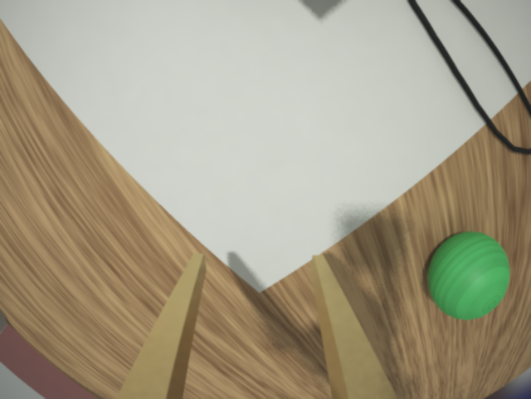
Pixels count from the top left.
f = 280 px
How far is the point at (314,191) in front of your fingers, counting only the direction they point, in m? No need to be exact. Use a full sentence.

The remaining forward travel before the fingers are even with the point at (314,191) is 0.03 metres.

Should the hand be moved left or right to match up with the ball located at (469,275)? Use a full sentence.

Aligning the TCP with the ball located at (469,275) requires a shift to the right.

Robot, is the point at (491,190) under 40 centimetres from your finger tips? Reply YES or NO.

YES.

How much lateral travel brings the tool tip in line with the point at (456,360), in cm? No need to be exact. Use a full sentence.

Measured sideways from the fingers, the position of the point at (456,360) is 23 centimetres to the right.

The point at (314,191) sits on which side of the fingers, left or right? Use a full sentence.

Relative to the end effector, the point at (314,191) falls on the right.

